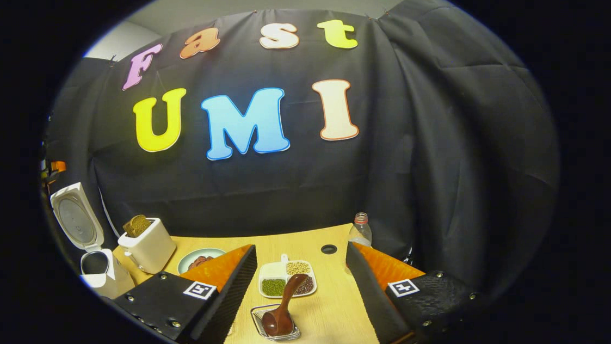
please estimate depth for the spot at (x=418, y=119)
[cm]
~59.4cm
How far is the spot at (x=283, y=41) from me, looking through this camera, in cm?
~61.1cm
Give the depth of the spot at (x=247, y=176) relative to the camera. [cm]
~68.6cm
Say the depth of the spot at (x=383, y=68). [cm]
~64.6cm
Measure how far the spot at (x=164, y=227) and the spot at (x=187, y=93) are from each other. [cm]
~66.5cm
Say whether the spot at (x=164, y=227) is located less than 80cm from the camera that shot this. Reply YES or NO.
YES
